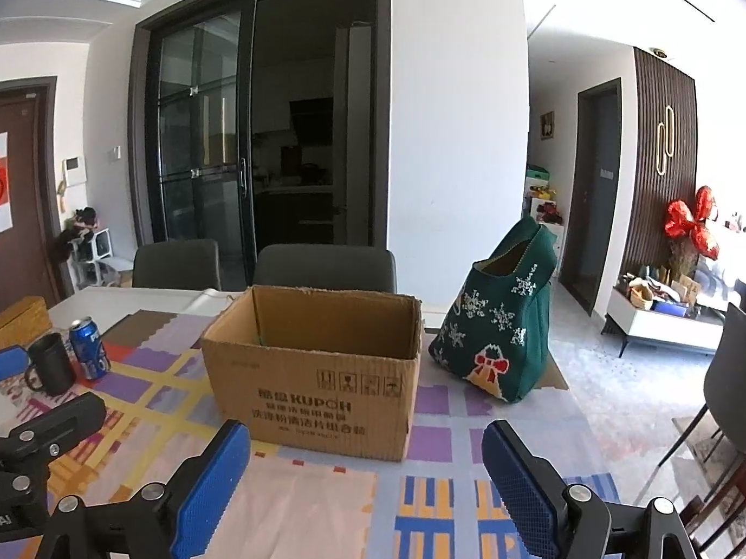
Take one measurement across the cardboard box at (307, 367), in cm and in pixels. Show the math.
Real size ≈ 20.5 cm
Edges: (298, 447), (317, 290)
Size in the image = √((317 − 298)² + (447 − 290)²) = 158 px
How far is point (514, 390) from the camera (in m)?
0.434
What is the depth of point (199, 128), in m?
1.460
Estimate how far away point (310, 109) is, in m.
3.011
